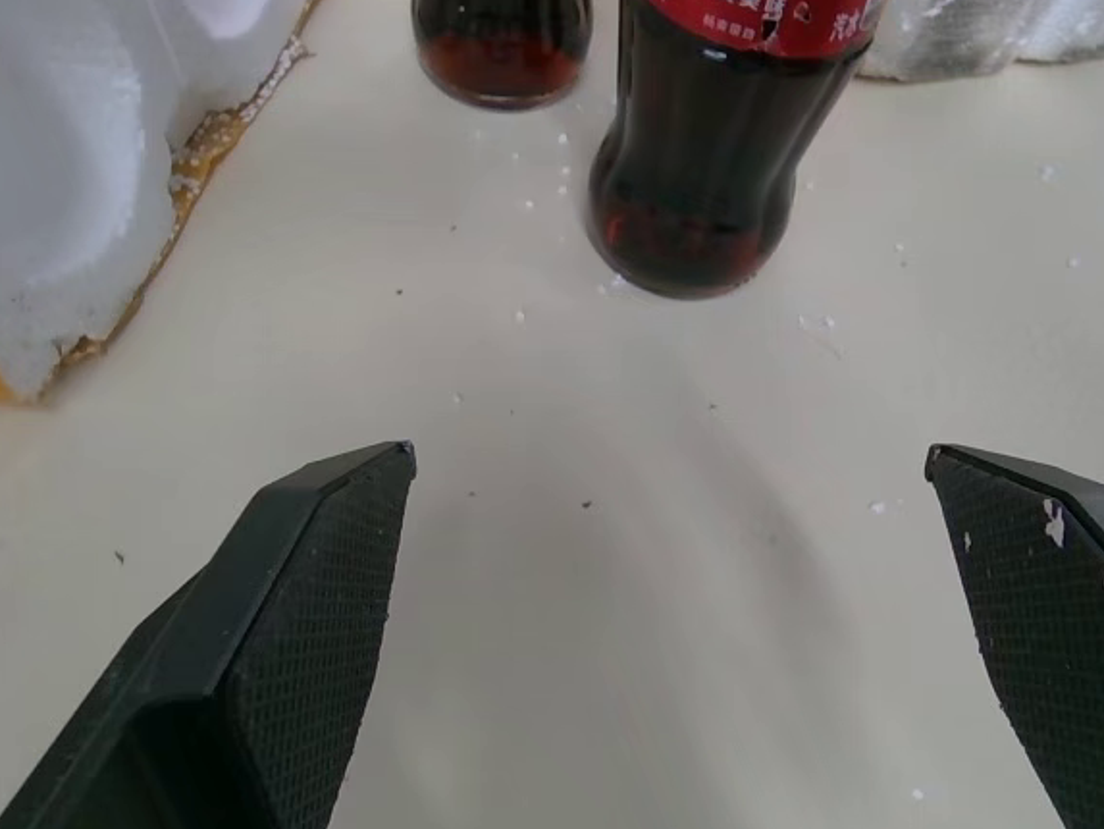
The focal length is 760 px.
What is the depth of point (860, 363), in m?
0.215
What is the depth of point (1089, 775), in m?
0.070
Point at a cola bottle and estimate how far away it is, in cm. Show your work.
Position in the image: (498, 10)
Opposite edges: (415, 26), (590, 26)
Span in the image = 590 − 415 = 175 px
True span ≈ 5.5 cm
Distance from the camera = focal length × true span ÷ span in the image = 760 × 5.5 ÷ 175 = 23.9 cm
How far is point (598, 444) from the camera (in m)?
0.190
